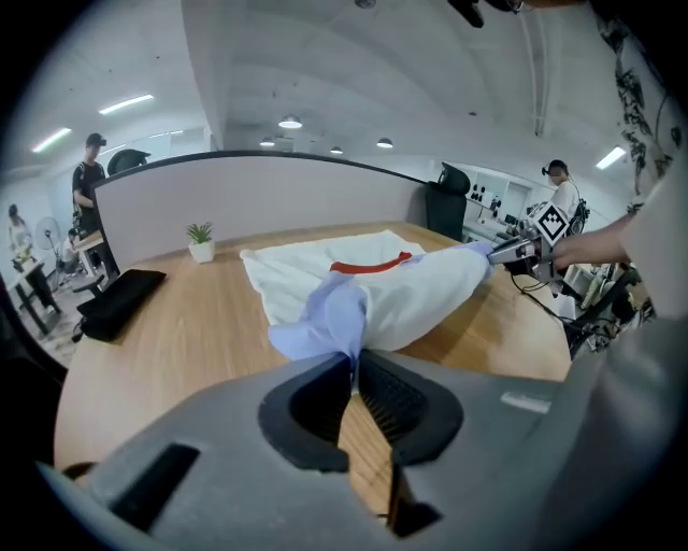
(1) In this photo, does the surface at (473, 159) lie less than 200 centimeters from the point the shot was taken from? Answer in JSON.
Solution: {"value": false}
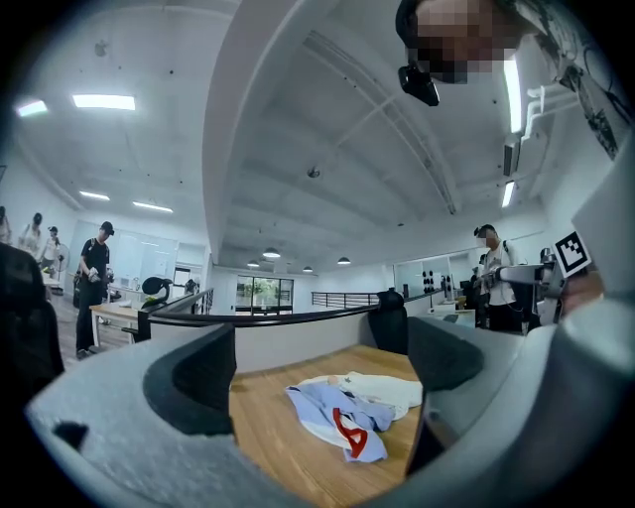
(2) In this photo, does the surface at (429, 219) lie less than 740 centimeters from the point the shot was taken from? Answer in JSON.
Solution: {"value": true}
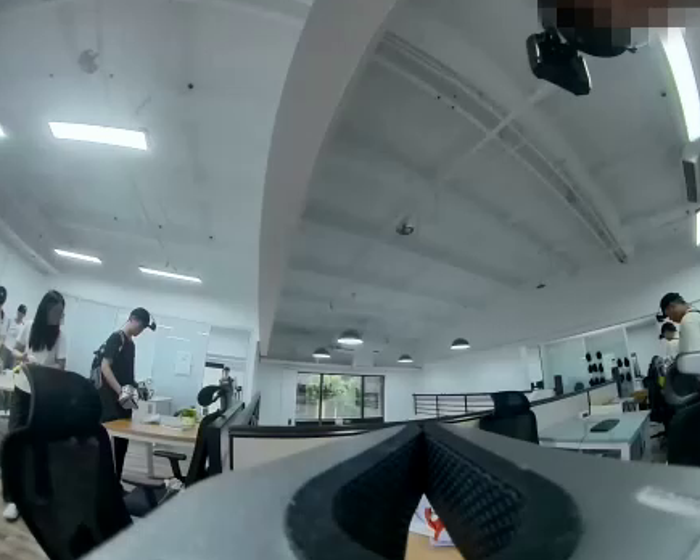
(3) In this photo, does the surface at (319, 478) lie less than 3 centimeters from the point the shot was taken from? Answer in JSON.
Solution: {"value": false}
